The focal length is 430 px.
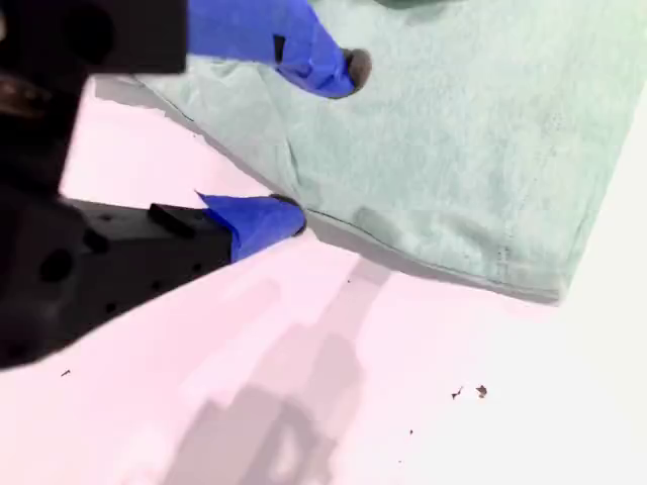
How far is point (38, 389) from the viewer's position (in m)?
0.208

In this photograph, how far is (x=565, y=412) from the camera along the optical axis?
114 mm

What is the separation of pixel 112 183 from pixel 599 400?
22.8 cm

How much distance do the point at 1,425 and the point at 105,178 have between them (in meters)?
0.136

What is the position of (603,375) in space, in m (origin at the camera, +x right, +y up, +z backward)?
(0.066, -0.040, -0.115)

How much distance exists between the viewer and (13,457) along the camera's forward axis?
19.5cm

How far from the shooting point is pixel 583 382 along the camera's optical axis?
0.380ft

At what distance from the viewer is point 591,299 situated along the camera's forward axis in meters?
0.124

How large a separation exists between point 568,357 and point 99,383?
185mm

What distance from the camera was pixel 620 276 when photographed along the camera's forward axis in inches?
4.88

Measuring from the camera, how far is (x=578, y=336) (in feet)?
0.397

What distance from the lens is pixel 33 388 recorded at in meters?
0.210

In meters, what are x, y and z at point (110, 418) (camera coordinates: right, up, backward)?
(-0.095, -0.082, -0.180)

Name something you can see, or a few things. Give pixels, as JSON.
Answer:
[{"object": "t-shirt", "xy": [455, 152]}]
